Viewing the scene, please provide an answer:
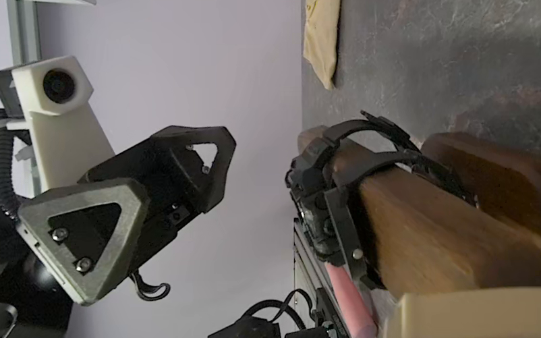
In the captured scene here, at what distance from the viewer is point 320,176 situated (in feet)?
0.77

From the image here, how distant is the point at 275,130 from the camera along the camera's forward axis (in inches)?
31.79

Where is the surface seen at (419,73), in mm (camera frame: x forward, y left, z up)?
(312, -108, 65)

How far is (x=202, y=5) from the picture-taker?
75.3 centimetres

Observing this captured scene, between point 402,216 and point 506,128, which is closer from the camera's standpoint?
point 402,216

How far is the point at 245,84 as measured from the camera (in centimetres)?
78.5

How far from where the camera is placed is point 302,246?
2.652 ft

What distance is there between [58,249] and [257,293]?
61.5 cm

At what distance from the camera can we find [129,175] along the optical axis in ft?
1.12

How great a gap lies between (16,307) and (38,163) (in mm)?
126

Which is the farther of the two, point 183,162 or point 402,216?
point 183,162

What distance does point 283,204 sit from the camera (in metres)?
0.84

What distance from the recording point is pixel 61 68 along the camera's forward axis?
325 mm

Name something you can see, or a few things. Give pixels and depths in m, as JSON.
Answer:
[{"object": "watch", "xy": [511, 301], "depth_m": 0.088}]

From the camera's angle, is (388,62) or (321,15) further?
(321,15)

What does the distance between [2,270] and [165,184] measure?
4.84 inches

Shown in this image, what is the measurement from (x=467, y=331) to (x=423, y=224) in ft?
0.18

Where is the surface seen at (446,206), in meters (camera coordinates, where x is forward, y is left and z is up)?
(0.143, -0.058, -0.012)
